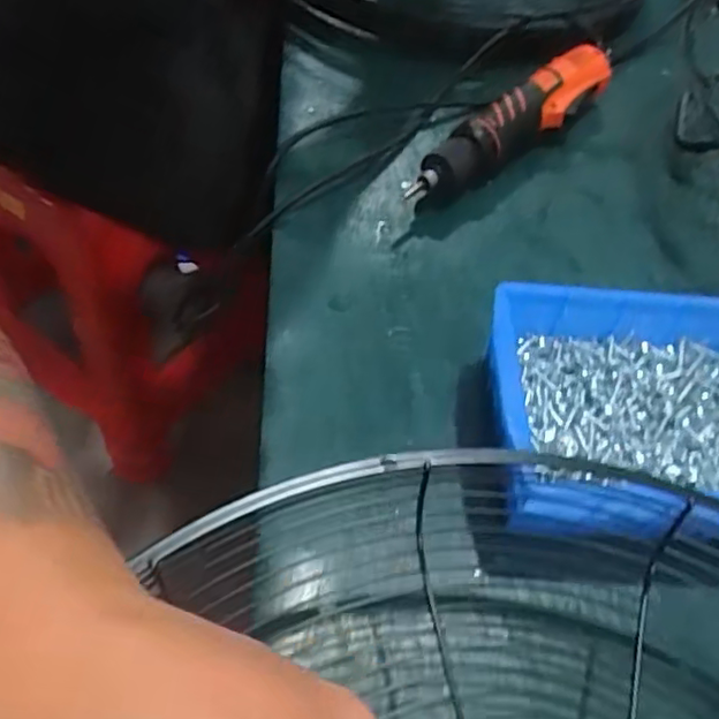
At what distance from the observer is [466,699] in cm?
34.2

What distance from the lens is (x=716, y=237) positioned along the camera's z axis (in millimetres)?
572

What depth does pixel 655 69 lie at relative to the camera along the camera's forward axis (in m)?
0.713

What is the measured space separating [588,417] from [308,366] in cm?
16.4

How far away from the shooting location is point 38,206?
901 mm

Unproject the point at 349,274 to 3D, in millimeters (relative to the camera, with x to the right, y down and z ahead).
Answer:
(-7, -57, 498)

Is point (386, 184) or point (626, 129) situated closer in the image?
point (386, 184)

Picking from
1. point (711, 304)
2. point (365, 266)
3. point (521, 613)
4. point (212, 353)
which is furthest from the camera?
point (212, 353)

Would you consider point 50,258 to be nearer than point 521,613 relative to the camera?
No

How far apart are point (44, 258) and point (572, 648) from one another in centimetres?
87.6

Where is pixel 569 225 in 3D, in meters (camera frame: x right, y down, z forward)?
(0.161, -0.103, 0.566)

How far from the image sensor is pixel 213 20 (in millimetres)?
830

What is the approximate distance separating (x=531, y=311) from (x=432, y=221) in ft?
0.439

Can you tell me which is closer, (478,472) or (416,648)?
(416,648)

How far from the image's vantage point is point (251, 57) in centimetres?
81.4

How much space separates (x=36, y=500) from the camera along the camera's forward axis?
7.86 inches

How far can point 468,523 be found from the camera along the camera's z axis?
39.0cm

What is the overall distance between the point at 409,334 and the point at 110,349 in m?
0.771

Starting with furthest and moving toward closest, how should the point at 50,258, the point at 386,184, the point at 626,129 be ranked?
the point at 50,258 → the point at 626,129 → the point at 386,184

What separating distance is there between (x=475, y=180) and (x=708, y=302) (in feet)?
0.648

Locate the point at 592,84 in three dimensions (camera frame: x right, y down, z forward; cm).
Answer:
(19.9, -23.5, 63.1)

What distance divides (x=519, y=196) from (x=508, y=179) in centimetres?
1.9

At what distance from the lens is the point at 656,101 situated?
0.656 m
